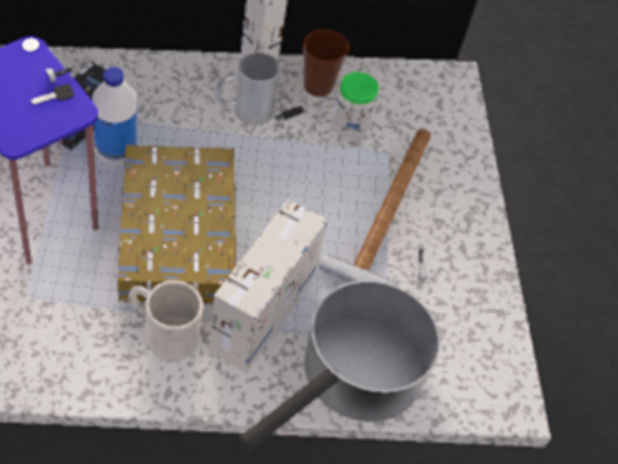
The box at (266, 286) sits 1.3 meters from the camera.
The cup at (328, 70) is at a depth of 1.7 meters.
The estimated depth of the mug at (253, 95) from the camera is 1.6 meters.
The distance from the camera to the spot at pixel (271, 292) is 1.3 meters.
